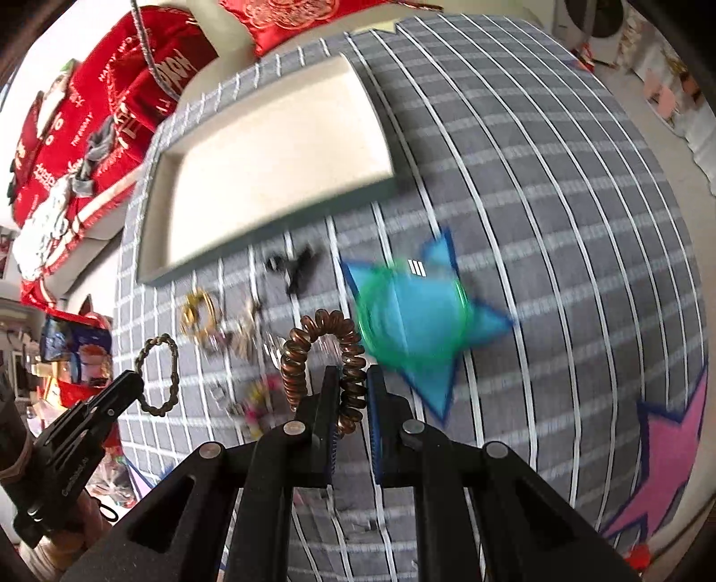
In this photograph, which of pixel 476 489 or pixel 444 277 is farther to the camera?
pixel 444 277

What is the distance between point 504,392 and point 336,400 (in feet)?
0.387

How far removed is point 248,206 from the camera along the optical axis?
0.228 metres

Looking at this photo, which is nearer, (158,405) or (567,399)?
(567,399)

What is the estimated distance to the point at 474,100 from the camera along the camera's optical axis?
0.184 meters

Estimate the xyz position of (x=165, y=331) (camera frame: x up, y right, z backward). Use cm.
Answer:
(-2.7, -19.8, -24.7)

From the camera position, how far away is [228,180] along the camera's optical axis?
0.244 m

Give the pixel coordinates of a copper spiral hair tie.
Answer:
(313, 349)

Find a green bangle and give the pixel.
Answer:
(412,314)

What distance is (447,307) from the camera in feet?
0.557

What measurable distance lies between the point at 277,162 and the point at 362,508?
0.301 meters

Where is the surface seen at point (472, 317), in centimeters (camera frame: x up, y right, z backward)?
(-0.7, 7.8, -16.4)

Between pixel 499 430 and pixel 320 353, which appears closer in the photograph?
pixel 499 430

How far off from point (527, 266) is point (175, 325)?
315mm

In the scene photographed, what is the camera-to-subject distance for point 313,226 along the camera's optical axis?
20.7cm

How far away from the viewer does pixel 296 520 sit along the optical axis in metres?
0.174

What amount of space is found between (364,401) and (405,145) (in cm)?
19.4

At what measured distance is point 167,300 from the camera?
25.2cm

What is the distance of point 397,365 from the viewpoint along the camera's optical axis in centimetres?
17.3
